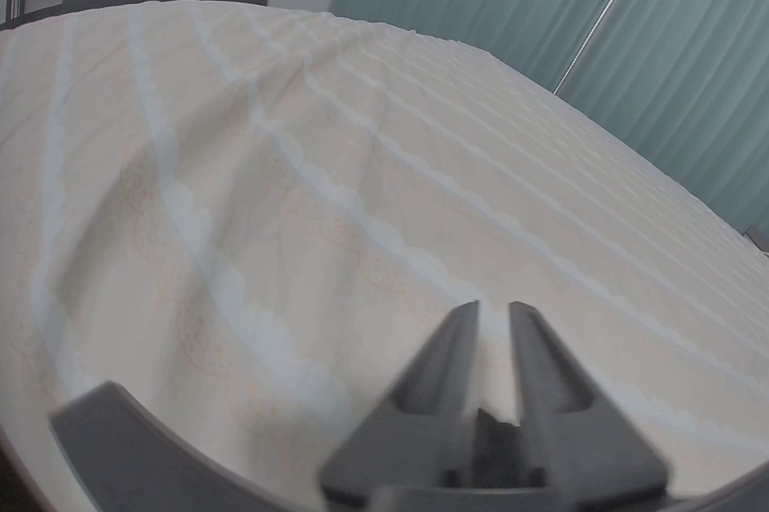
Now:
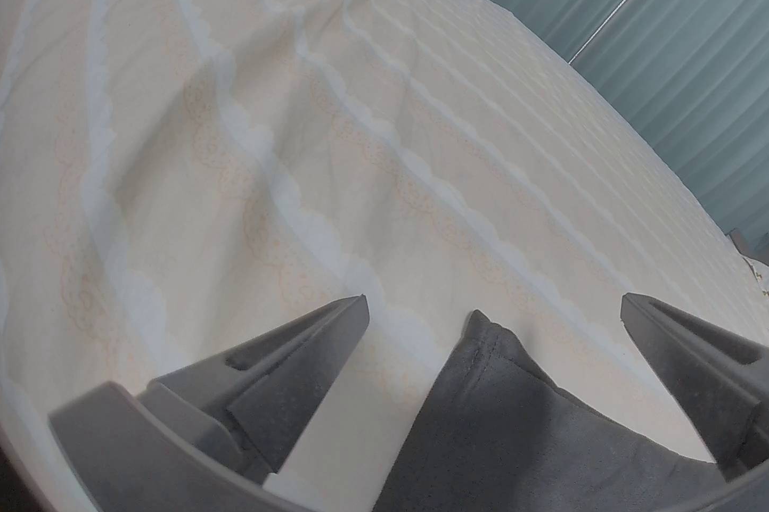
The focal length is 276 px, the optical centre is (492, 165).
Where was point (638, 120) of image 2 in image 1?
[633, 136]
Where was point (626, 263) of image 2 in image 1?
[648, 300]
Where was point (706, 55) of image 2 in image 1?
[688, 59]
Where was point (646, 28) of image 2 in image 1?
[624, 44]
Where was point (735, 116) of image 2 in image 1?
[729, 113]
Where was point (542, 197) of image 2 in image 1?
[541, 245]
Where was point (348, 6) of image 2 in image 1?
[311, 66]
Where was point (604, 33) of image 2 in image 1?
[584, 57]
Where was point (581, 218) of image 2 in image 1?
[589, 260]
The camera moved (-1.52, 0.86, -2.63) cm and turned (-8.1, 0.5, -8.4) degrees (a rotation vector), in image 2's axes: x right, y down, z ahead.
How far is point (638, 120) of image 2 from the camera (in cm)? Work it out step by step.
Same point in image 1: (633, 136)
Lens distortion: too large to triangulate
Depth by eye ≈ 127.7 cm
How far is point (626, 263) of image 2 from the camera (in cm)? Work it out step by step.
Same point in image 1: (648, 300)
Lens distortion: too large to triangulate
Depth by eye ≈ 25.3 cm
